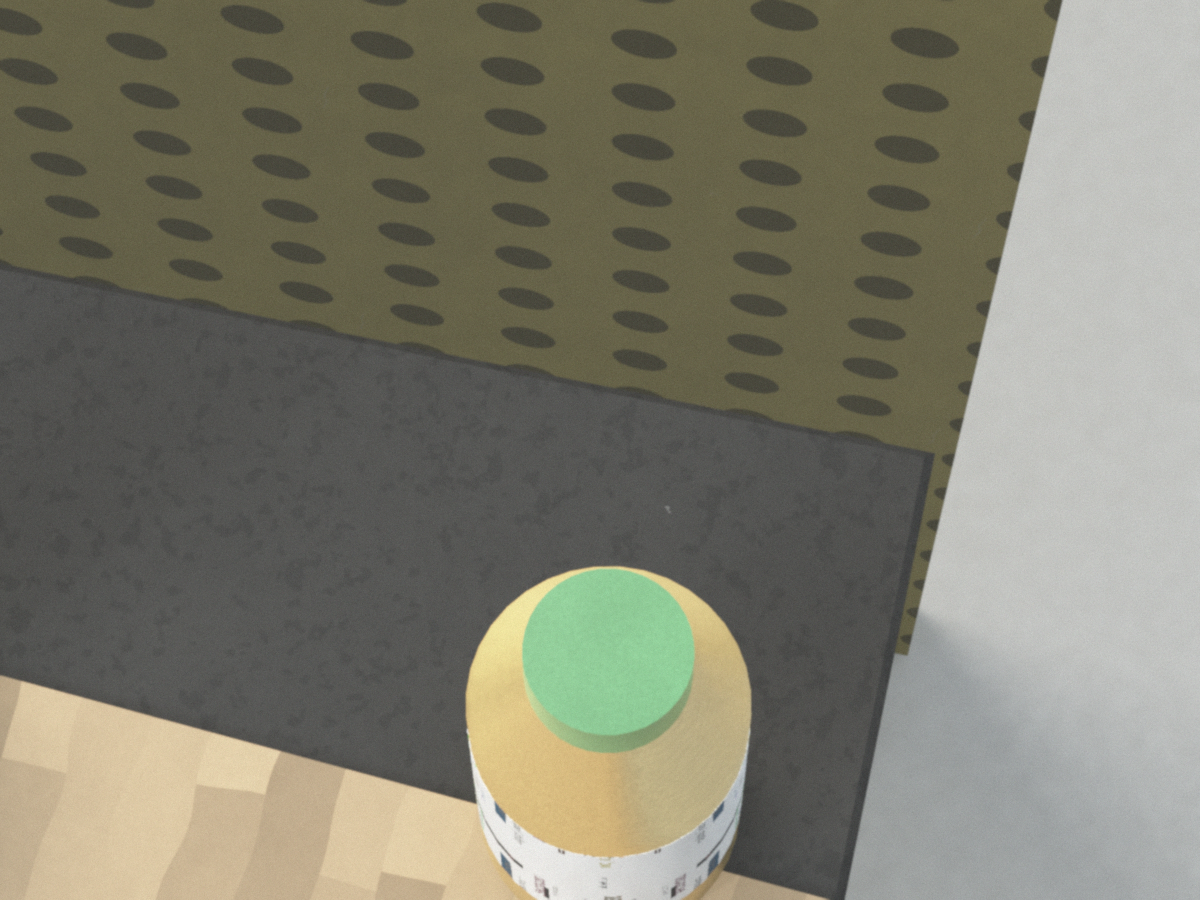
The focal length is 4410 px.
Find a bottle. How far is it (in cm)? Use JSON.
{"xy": [608, 739], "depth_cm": 76.4}
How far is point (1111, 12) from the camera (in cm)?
182.2
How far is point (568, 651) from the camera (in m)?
0.766
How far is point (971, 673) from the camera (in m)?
1.735
